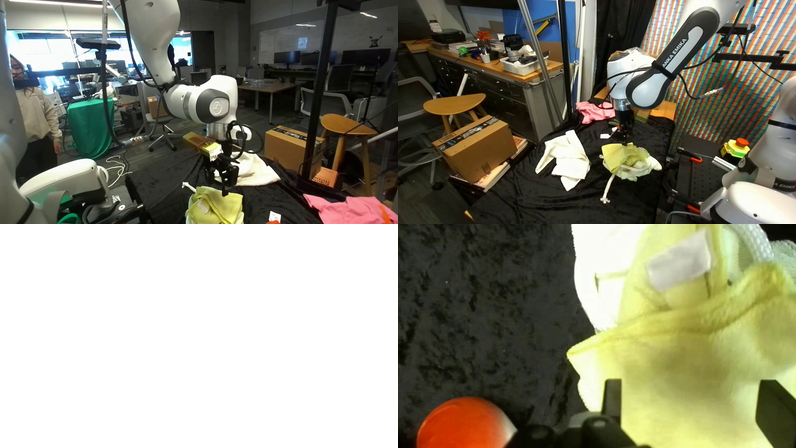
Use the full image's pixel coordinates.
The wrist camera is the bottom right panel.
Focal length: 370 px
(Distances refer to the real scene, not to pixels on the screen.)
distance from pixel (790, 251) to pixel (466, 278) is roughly 252 millimeters
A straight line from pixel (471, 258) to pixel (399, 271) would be 63 millimeters long.
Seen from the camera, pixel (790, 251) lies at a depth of 258 millimeters.
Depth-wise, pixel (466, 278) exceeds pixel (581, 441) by 198 millimeters.
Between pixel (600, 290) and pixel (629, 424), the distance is 105 millimeters.
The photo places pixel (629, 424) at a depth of 180 millimeters.
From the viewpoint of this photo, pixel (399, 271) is 324 millimeters away.
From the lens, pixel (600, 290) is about 254 millimeters away.
